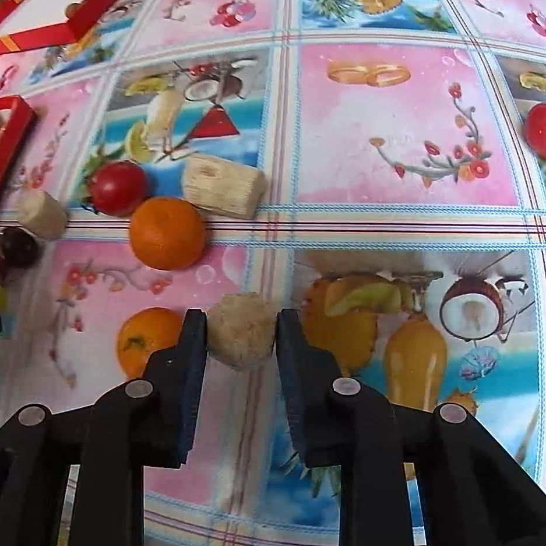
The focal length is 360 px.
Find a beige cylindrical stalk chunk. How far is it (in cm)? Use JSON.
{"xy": [241, 331], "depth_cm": 11.2}
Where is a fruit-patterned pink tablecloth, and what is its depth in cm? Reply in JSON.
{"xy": [381, 142], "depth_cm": 18.2}
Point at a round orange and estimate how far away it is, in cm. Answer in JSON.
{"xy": [145, 340], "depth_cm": 13.4}
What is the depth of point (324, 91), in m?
0.206
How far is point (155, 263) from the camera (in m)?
0.161
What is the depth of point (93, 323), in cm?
17.7
